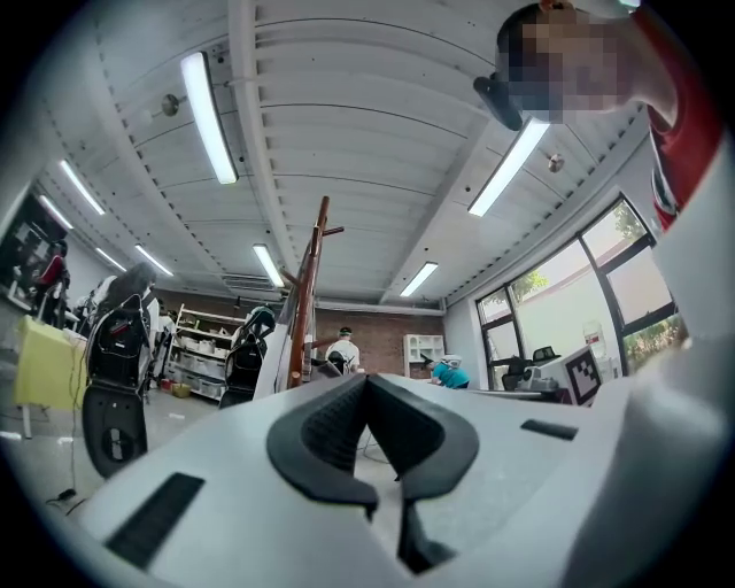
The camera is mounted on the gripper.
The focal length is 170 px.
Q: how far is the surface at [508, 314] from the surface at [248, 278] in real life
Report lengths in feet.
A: 19.1
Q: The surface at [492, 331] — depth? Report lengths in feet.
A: 11.6
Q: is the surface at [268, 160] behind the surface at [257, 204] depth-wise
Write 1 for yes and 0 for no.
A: 0
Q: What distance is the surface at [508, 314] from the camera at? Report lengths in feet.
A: 10.2
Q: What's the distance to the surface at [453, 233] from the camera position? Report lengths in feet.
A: 8.0
